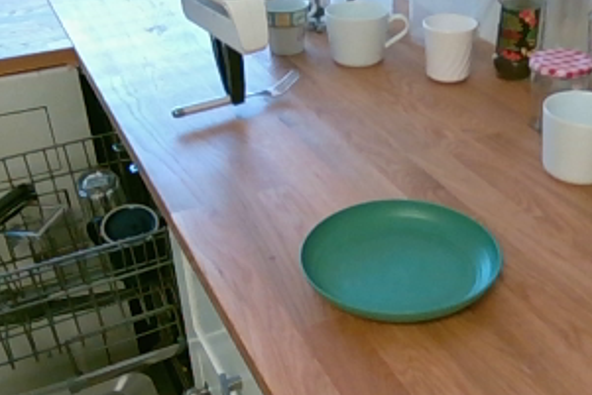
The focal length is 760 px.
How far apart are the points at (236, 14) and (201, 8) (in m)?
0.123
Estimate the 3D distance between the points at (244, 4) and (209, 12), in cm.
9.6
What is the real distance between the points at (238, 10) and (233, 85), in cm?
15.0
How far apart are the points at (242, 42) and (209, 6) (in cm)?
9.8
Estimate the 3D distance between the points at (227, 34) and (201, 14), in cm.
8.5
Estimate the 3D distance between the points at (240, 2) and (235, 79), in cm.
14.7
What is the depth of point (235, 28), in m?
0.917
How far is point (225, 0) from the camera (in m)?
0.904
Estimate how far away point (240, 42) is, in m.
0.925
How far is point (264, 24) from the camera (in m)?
0.932
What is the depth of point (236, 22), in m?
0.912
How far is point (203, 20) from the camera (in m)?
1.018
